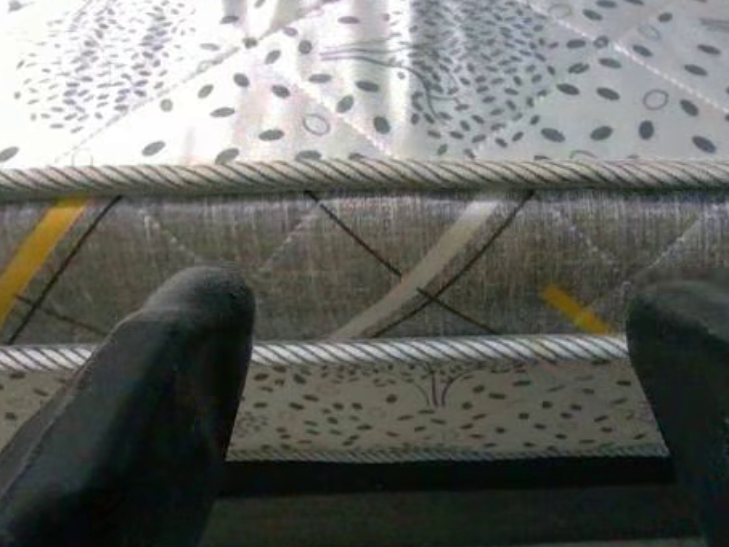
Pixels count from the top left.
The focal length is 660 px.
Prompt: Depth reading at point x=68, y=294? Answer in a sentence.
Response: Relative to the camera, point x=68, y=294 sits at a depth of 24.2 centimetres.

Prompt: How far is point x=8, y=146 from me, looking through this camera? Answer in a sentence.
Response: Relative to the camera, point x=8, y=146 sits at a depth of 23.8 centimetres.

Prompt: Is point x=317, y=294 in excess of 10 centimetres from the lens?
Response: Yes

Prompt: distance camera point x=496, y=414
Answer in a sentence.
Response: The range from the camera to point x=496, y=414 is 29.3 centimetres.

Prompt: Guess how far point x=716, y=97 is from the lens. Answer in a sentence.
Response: Point x=716, y=97 sits 22.8 centimetres from the camera.

